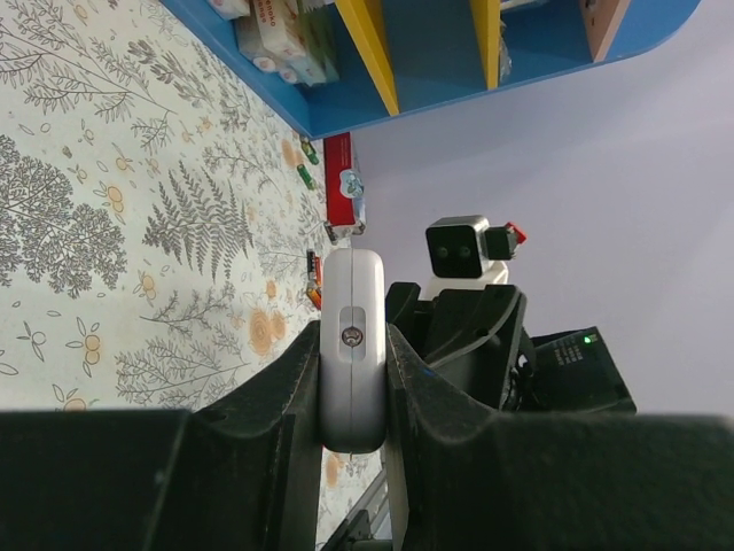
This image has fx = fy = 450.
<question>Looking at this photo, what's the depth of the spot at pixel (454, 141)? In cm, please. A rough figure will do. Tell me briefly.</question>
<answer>From the lens, the spot at pixel (454, 141) is about 83 cm away.</answer>
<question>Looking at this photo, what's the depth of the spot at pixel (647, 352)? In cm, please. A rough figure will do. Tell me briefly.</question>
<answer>From the lens, the spot at pixel (647, 352) is about 71 cm away.</answer>
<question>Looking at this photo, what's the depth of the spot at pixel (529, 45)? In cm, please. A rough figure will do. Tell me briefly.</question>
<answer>From the lens, the spot at pixel (529, 45) is about 57 cm away.</answer>
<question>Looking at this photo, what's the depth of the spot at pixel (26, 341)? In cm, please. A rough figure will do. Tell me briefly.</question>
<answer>From the lens, the spot at pixel (26, 341) is about 21 cm away.</answer>
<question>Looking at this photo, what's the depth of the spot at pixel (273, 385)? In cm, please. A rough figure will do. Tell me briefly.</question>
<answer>From the lens, the spot at pixel (273, 385) is about 9 cm away.</answer>
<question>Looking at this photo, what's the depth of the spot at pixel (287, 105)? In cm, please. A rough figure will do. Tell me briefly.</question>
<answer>From the lens, the spot at pixel (287, 105) is about 58 cm away.</answer>
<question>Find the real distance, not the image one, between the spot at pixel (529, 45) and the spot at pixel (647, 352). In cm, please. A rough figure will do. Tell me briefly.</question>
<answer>The spot at pixel (529, 45) and the spot at pixel (647, 352) are 50 cm apart.</answer>
